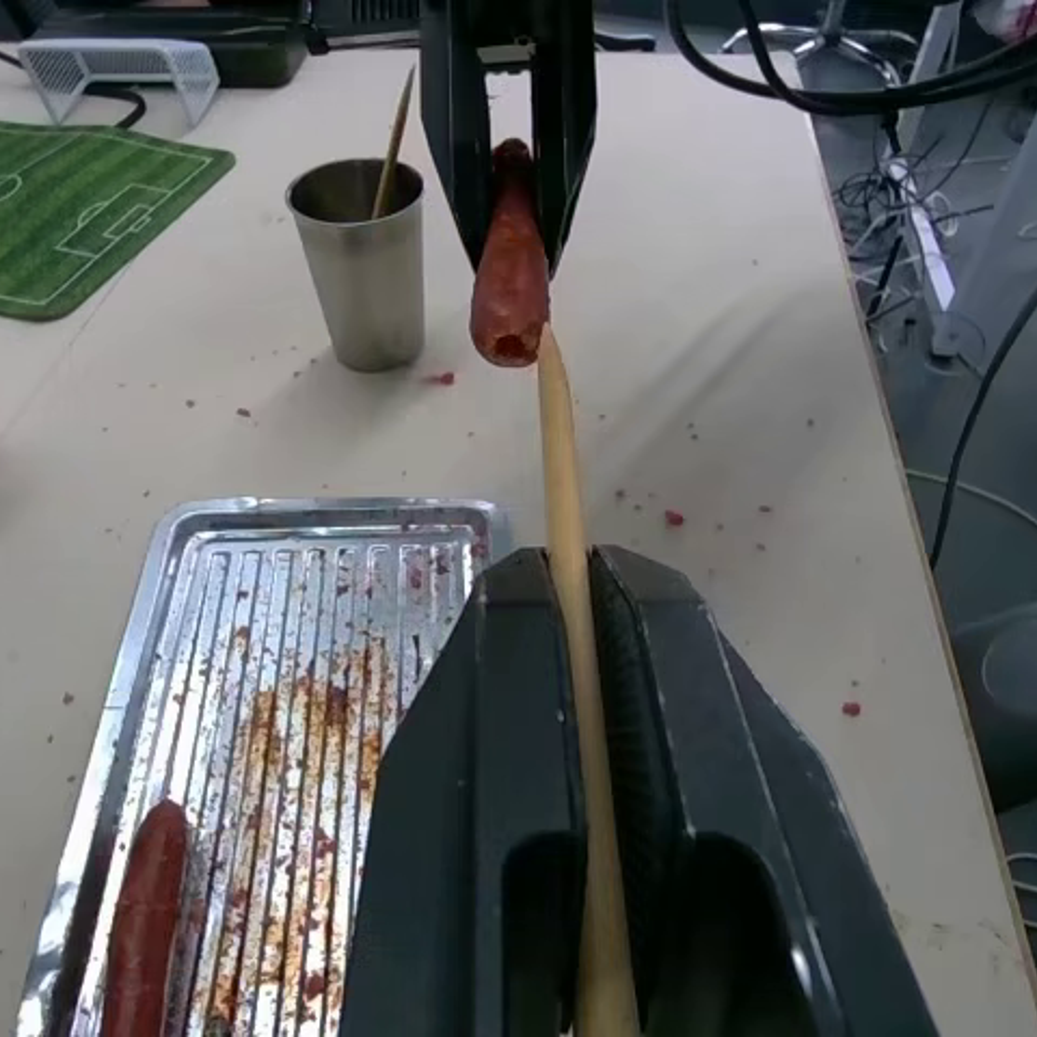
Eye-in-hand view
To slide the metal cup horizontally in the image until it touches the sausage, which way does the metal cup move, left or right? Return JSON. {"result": "left"}
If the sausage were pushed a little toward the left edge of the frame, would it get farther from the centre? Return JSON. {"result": "yes"}
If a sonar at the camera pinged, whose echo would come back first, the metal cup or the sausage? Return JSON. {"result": "the sausage"}
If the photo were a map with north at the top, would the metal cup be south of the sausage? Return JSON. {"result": "no"}
